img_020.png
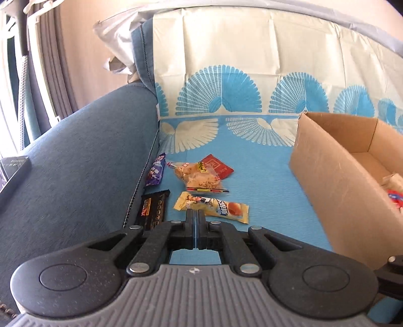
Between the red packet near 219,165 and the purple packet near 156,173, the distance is 13 cm.
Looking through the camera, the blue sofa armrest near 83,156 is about 20 cm away.
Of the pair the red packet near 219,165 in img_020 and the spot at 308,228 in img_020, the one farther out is the red packet near 219,165 in img_020.
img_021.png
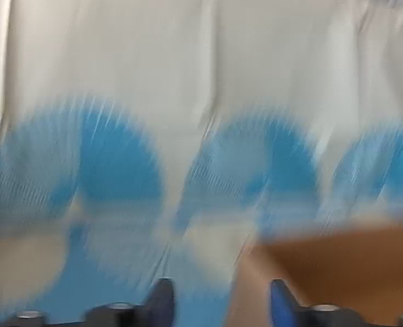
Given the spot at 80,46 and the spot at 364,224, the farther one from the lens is the spot at 80,46.
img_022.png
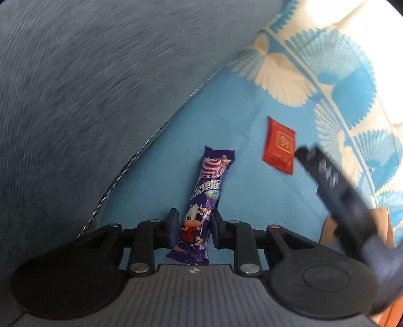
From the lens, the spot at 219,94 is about 25 cm away.
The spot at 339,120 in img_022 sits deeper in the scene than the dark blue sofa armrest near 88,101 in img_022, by 30 cm.
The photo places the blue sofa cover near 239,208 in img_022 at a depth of 21 cm.
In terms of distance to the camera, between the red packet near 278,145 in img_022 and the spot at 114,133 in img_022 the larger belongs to the red packet near 278,145 in img_022.
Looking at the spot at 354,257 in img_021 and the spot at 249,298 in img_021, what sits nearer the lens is the spot at 249,298 in img_021.
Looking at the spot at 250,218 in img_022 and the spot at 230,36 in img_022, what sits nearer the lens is the spot at 230,36 in img_022.
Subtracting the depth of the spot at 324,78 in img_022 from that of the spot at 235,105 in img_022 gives -5 cm.
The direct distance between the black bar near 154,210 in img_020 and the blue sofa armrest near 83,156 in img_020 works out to 15 cm.
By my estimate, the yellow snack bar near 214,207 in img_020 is 28 cm from the camera.
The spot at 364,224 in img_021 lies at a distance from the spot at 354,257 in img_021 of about 4 cm.
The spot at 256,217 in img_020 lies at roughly 29 cm from the camera.
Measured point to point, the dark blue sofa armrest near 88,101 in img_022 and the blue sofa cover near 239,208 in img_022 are 19 cm apart.
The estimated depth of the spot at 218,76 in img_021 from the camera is 63 cm.
